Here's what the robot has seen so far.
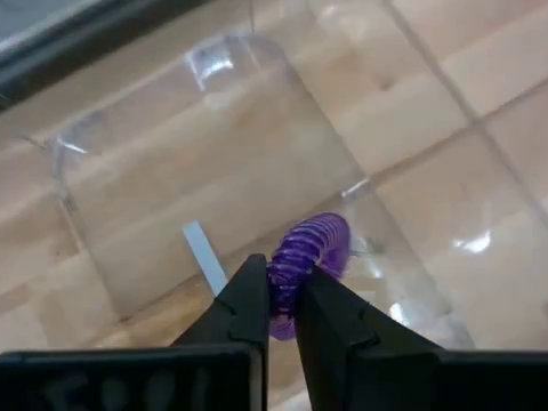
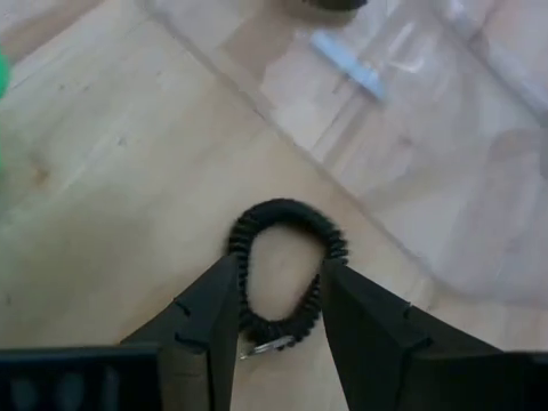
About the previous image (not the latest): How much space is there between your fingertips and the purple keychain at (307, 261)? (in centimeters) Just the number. 1.3
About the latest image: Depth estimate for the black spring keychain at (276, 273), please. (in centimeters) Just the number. 13.9
